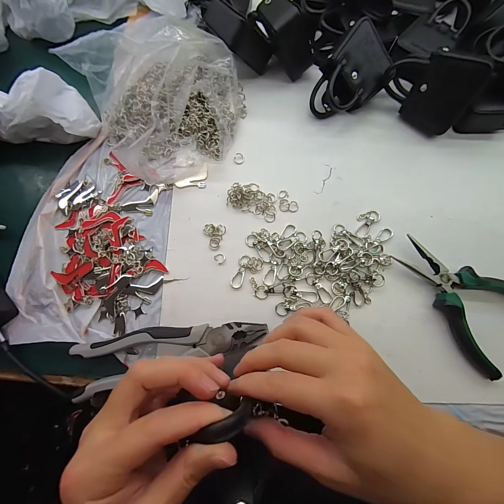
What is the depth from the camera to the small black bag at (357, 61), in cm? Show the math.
Opposite edges: (378, 32), (314, 115)
Physical size across the view ≈ 12.7 cm
Apparent size = √((378 − 314)² + (115 − 32)²) = 105 px
Focal length ≈ 260 px
Depth = focal length × physical size / apparent size = 260 × 12.7 / 105 = 31.4 cm
